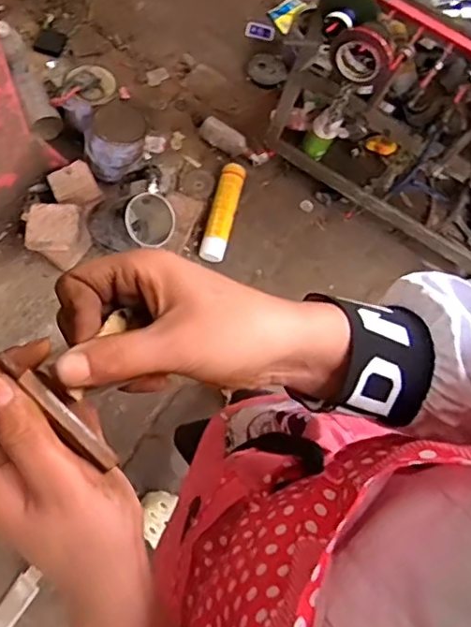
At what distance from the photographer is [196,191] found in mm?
1615

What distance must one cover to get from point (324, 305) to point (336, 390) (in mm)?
49

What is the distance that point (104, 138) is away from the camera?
1.450 m

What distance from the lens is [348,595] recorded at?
0.302 meters

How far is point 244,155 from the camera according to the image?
5.504 feet

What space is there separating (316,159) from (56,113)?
73.1 cm

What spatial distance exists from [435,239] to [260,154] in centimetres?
52.6

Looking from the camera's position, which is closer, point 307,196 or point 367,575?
point 367,575

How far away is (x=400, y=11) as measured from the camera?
3.244 ft

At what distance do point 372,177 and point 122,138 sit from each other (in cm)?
69.8

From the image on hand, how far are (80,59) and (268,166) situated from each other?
681mm

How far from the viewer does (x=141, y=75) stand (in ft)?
5.647

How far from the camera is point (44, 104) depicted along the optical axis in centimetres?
150.9

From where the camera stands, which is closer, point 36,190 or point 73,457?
point 73,457

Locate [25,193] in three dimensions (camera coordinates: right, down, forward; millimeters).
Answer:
(-559, -320, 1479)

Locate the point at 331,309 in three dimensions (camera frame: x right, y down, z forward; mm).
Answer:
(52, -4, 328)

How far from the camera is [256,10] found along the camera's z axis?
1886 mm

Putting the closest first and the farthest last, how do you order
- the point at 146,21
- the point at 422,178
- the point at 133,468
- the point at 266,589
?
the point at 266,589 < the point at 133,468 < the point at 422,178 < the point at 146,21

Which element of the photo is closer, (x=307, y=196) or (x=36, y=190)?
(x=36, y=190)

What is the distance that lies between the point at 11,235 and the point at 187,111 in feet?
2.103

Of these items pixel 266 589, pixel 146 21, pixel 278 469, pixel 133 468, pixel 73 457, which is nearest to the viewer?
pixel 73 457

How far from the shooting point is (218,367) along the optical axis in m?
0.281

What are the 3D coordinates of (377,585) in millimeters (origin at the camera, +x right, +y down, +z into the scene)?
(62, 119, 290)
